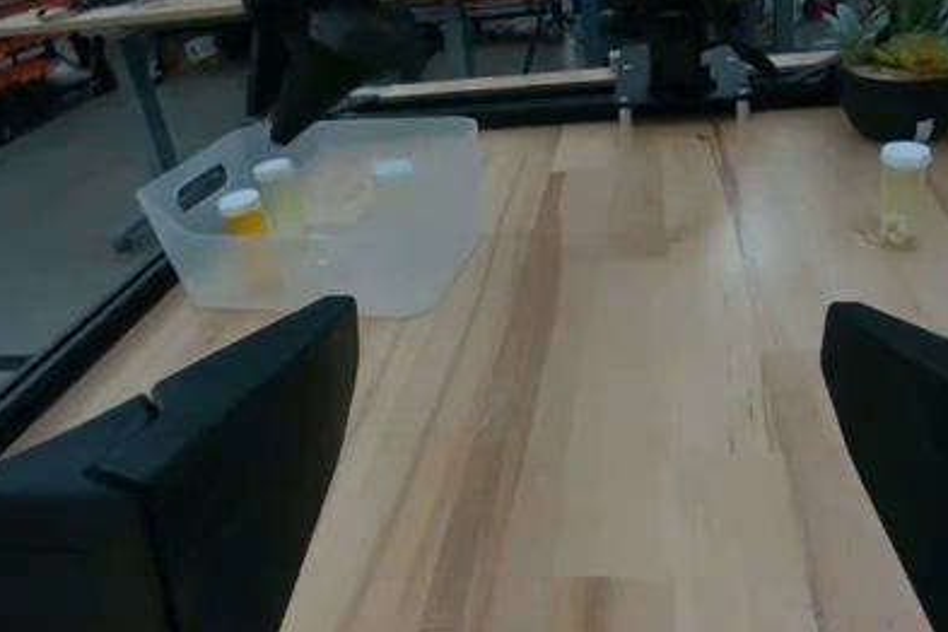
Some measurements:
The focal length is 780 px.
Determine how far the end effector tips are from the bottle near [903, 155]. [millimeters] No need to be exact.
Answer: Looks like 406 millimeters.
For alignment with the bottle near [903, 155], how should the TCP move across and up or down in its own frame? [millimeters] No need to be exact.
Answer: You'd move 203 millimeters right and 71 millimeters down.
